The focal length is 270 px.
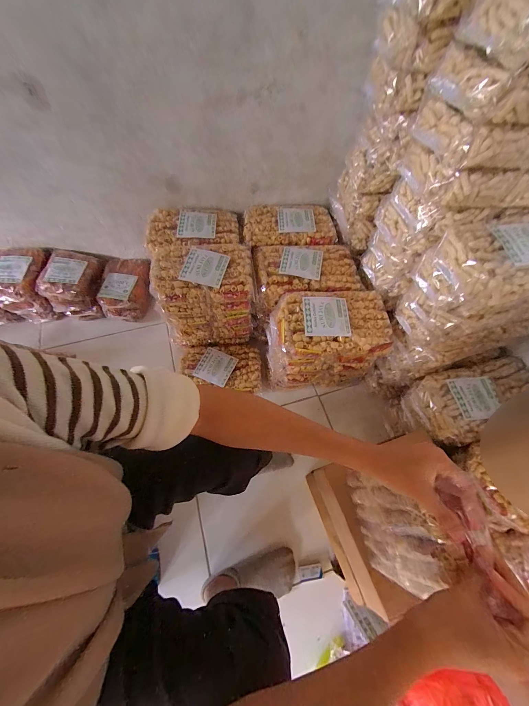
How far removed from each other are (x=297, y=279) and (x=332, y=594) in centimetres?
70.9

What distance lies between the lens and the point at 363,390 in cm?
83.4

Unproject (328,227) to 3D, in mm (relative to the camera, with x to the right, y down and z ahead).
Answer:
(179, -349, 757)

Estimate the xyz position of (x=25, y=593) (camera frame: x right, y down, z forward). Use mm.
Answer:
(-127, 128, 145)

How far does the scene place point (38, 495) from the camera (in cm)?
15.9

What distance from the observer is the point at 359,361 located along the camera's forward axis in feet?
2.21

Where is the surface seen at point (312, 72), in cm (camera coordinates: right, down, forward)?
(10.3, -59.8, 58.0)

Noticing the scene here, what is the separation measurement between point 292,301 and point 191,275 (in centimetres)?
24.9

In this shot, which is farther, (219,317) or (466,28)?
(219,317)

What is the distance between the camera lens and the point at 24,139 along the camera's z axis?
636mm

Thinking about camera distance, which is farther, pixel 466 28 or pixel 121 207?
pixel 121 207

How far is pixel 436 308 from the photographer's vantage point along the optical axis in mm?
532

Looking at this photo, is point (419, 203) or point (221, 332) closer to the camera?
point (419, 203)

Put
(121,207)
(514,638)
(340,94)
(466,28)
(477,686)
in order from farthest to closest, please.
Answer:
(121,207), (340,94), (477,686), (466,28), (514,638)

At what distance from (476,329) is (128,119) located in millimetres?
884

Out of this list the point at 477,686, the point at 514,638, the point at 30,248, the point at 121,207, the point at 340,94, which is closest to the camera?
the point at 514,638

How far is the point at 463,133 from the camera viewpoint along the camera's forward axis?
0.41 meters

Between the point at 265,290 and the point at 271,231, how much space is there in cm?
20.6

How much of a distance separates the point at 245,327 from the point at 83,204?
0.57 m

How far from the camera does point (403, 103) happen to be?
505 millimetres

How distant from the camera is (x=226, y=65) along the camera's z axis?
0.62 m

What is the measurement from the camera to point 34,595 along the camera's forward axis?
0.15 meters

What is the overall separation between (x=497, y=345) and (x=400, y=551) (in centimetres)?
52.6
